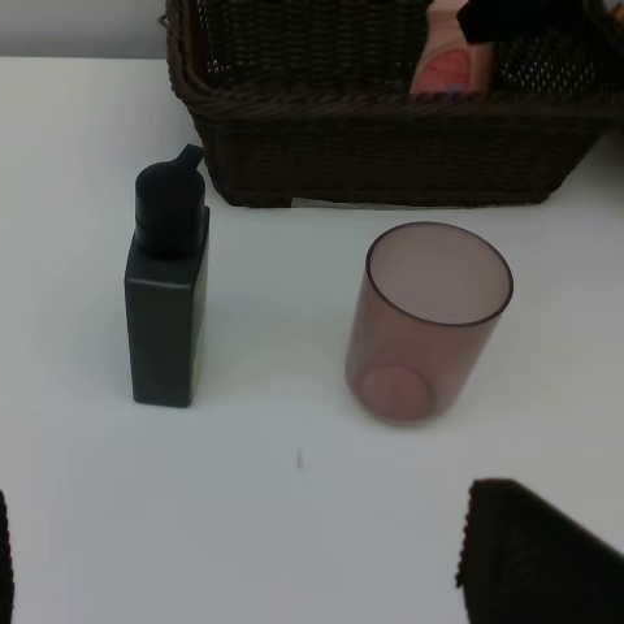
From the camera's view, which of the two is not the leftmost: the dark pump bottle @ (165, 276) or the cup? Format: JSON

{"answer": "the cup"}

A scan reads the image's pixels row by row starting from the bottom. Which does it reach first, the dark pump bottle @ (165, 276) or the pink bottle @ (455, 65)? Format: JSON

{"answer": "the dark pump bottle"}

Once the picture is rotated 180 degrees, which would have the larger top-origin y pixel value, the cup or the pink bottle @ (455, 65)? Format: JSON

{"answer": "the pink bottle"}

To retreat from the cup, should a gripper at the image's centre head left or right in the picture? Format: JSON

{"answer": "left"}

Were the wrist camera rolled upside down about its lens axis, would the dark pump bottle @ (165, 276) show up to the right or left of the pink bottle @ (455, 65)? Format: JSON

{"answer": "right"}

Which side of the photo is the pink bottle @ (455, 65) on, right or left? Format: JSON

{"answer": "right"}

